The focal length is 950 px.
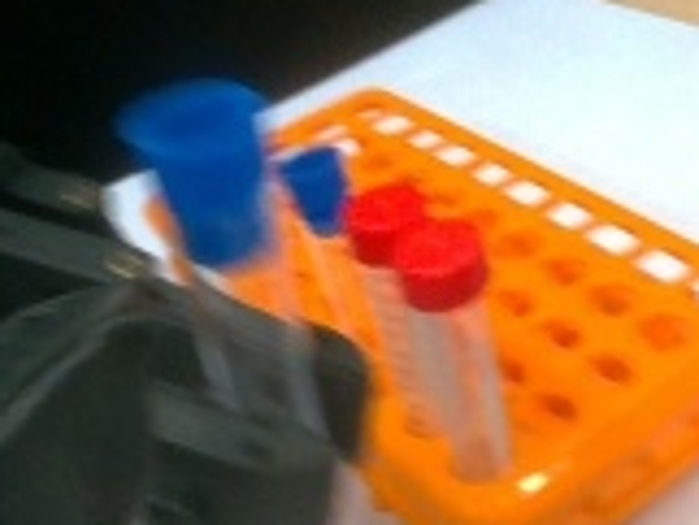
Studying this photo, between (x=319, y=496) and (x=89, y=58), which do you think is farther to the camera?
(x=89, y=58)

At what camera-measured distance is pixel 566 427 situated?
0.26 meters

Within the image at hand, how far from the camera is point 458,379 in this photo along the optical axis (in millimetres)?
216

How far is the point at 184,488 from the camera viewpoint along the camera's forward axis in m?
0.14

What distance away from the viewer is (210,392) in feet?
0.46

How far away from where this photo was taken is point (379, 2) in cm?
131.0

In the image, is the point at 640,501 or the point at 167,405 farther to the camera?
the point at 640,501

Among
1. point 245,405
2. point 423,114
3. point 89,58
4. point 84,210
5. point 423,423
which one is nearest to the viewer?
point 245,405

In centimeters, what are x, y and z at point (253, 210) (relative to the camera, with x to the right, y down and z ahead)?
(-1.1, -0.6, 11.9)

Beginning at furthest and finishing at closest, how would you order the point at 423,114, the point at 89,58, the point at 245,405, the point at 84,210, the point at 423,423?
the point at 89,58
the point at 423,114
the point at 423,423
the point at 84,210
the point at 245,405

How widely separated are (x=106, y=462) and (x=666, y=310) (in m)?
0.22

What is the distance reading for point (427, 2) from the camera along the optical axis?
4.498 feet

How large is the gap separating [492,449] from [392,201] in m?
0.07

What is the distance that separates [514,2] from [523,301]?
368mm

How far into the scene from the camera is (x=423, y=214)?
21.1 cm

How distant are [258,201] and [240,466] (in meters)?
0.04

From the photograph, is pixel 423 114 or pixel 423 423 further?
pixel 423 114

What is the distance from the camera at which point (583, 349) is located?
270 millimetres

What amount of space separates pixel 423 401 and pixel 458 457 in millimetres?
17

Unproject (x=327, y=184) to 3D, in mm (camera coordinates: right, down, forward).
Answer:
(-4, -19, 233)

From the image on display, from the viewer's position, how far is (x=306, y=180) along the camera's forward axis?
9.26 inches

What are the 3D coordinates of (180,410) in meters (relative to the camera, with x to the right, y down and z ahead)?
(-0.023, 0.021, 0.137)
